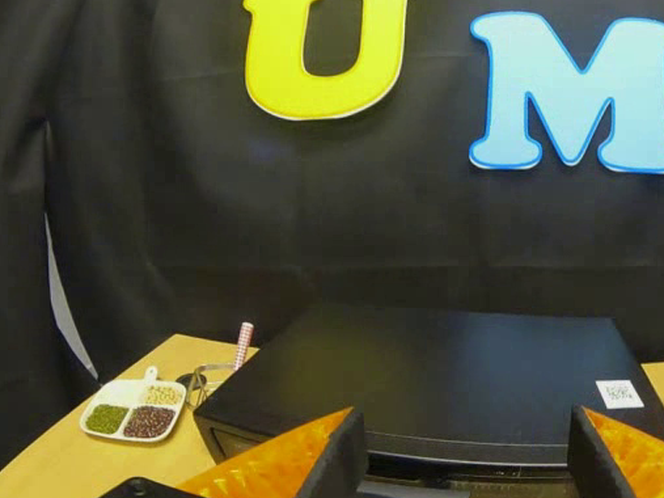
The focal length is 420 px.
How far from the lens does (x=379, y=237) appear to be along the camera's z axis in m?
0.661

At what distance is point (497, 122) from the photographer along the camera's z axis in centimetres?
56.7

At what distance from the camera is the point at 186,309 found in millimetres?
817

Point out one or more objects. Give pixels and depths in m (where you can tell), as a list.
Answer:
- white divided dish (132, 413)
- small utensil (220, 368)
- black toaster oven (430, 379): 0.288 m

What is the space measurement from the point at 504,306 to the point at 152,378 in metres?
0.574

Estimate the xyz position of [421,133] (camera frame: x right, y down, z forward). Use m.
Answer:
(0.127, -0.201, 0.607)

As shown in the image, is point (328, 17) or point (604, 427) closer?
point (604, 427)

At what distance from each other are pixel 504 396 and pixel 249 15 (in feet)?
2.552

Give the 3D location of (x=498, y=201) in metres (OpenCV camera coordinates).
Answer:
(0.246, -0.083, 0.592)

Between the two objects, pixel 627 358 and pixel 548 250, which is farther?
pixel 548 250

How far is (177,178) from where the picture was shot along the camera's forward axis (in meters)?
0.756

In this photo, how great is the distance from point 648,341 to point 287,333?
605 mm

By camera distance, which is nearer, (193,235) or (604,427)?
(604,427)

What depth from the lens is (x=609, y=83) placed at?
0.493 meters

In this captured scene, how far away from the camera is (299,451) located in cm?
11.7

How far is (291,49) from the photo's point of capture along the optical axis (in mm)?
642

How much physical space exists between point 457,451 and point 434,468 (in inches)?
0.71

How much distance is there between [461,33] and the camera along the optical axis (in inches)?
21.83
